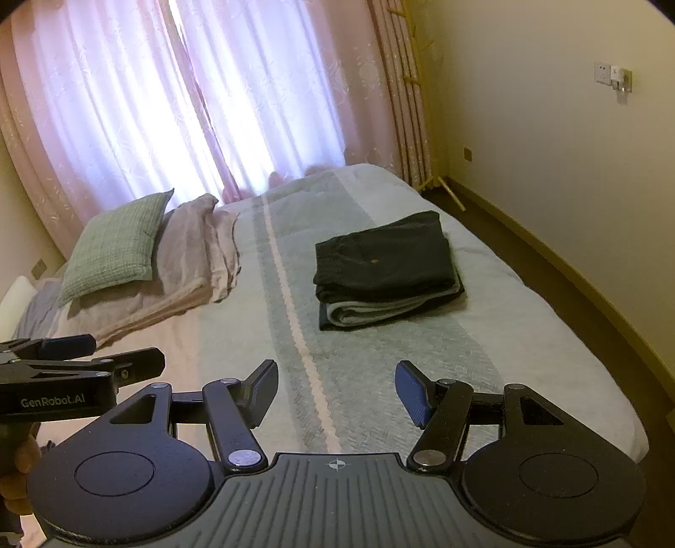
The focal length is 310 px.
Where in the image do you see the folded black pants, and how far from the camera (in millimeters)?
(386, 264), 696 millimeters

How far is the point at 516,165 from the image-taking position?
140.0 centimetres

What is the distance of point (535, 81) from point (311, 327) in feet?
4.60

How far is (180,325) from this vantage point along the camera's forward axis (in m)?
0.86

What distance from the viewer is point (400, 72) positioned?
1.42 m

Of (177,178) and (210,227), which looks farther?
(177,178)

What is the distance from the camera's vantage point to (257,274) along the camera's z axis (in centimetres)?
95.9

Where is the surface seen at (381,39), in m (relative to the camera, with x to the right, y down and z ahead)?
(0.215, -1.353, 1.275)

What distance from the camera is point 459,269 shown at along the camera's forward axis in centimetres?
76.1

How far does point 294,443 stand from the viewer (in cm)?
53.5

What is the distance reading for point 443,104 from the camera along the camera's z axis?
1.68m

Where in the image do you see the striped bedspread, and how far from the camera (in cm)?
[527,337], 56.8 cm

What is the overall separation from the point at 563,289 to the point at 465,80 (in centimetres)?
129.0

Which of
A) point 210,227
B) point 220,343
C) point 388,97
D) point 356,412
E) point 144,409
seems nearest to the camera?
point 144,409

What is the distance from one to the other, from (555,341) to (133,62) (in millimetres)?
2110

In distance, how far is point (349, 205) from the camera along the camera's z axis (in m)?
1.13

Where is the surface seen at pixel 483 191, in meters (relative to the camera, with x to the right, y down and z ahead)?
(0.906, -0.640, 1.787)

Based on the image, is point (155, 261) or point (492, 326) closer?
point (492, 326)

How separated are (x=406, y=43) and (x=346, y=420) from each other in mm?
1812
